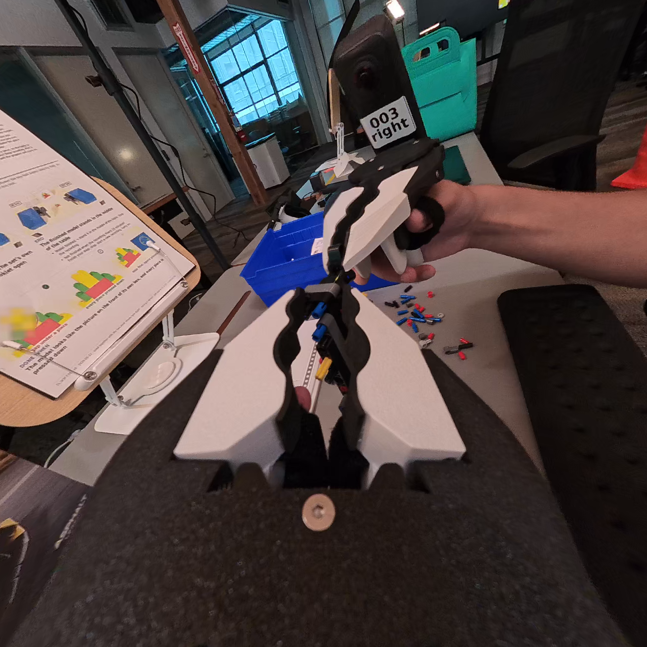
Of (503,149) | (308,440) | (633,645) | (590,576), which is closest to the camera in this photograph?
(633,645)

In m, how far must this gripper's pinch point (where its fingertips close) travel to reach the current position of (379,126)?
0.179

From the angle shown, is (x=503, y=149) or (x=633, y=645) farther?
(x=503, y=149)

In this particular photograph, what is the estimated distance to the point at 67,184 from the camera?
407 mm

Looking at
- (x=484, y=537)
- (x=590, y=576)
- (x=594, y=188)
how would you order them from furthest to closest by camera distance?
(x=594, y=188), (x=590, y=576), (x=484, y=537)

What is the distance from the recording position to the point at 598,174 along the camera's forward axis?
183.0cm

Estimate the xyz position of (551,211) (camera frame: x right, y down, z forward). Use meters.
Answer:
(0.220, -0.109, 0.263)

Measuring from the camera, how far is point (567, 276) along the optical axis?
73.8 centimetres

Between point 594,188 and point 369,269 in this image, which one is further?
point 594,188

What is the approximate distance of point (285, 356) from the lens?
99mm

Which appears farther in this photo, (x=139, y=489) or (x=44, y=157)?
(x=44, y=157)

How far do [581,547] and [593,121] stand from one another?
112.5 centimetres

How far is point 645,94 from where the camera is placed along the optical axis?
257.8cm

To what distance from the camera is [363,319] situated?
11.1 centimetres

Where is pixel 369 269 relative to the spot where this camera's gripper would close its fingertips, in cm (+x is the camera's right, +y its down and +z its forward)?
(3.9, -3.2, 7.9)

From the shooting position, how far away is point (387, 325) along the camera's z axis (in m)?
0.108

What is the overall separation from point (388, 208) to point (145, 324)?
15.30 inches

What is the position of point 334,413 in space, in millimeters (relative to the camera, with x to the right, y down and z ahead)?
(14, 112, 336)

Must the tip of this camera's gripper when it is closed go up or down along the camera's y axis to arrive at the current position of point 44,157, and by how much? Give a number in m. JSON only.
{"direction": "up", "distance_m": 0.230}

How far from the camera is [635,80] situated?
2.949m

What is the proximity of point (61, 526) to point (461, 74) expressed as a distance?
1467mm

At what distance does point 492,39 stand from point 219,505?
22.674 feet

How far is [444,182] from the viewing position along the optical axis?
219mm

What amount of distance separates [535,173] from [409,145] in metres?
1.088

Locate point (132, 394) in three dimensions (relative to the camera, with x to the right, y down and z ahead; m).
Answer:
(-0.356, 0.133, 0.506)

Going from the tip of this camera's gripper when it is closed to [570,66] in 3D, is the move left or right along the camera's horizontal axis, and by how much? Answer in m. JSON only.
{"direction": "right", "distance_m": 0.734}

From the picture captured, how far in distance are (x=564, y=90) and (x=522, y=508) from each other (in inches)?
50.70
